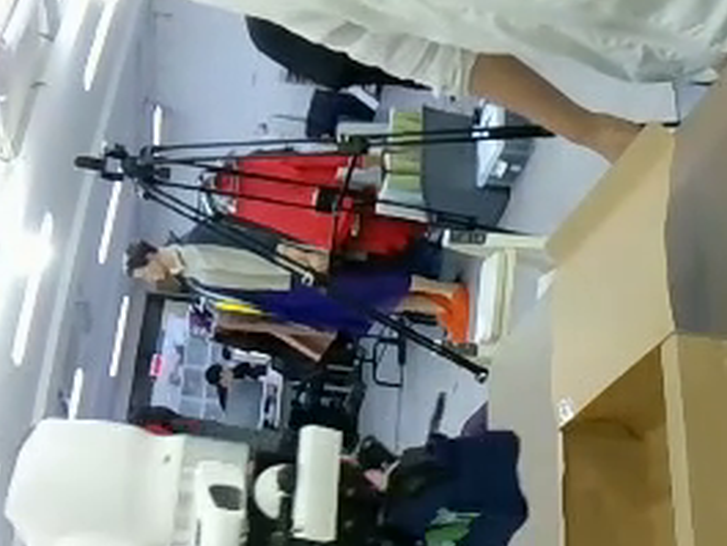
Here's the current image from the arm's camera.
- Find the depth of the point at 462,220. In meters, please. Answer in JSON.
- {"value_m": 4.22}
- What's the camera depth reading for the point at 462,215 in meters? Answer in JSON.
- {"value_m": 4.24}
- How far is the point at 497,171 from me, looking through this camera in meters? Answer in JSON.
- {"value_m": 4.26}
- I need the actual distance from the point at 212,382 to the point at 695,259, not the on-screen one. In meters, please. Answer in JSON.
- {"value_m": 5.62}
